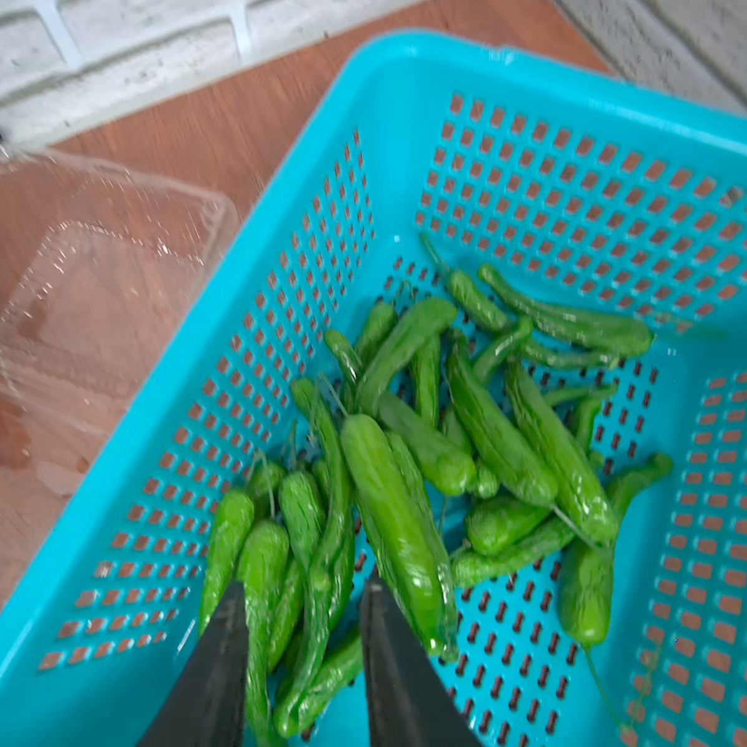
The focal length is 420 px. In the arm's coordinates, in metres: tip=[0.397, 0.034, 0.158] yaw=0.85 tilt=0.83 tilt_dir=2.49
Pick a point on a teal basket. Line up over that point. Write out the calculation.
Teal basket: at (573, 98)
Spot straight below the gripper: (333, 578)
Offset right in the picture ≈ 0.107 m
Offset up in the picture ≈ 0.182 m
Picture right, in the arm's axes = (cos(yaw), sin(yaw)) = (cos(0.85), sin(0.85)) = (0.660, 0.751)
Picture up, in the arm's axes = (-sin(yaw), cos(yaw)) = (-0.751, 0.660)
Move = offset right · picture right + offset up · picture up = 0.107 · (0.660, 0.751) + 0.182 · (-0.751, 0.660) = (-0.066, 0.200) m
Target = tip + move = (0.397, 0.034) + (-0.066, 0.200) = (0.331, 0.234) m
Distance to move = √((-0.066)² + 0.200²) = 0.211 m
Lined up before the move (within 0.02 m)? 0.211 ≥ 0.02, so no
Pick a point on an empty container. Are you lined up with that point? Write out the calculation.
Empty container: at (55, 291)
Spot straight below the gripper: (333, 578)
Offset right in the picture ≈ -0.196 m
Offset up in the picture ≈ 0.166 m
Picture right, in the arm's axes = (cos(yaw), sin(yaw)) = (cos(0.85), sin(0.85)) = (0.660, 0.751)
Picture up, in the arm's axes = (-sin(yaw), cos(yaw)) = (-0.751, 0.660)
Move = offset right · picture right + offset up · picture up = -0.196 · (0.660, 0.751) + 0.166 · (-0.751, 0.660) = (-0.254, -0.038) m
Target = tip + move = (0.397, 0.034) + (-0.254, -0.038) = (0.143, -0.004) m
Distance to move = √((-0.254)² + (-0.038)²) = 0.257 m
Lined up (within 0.02 m)? 0.257 ≥ 0.02, so no
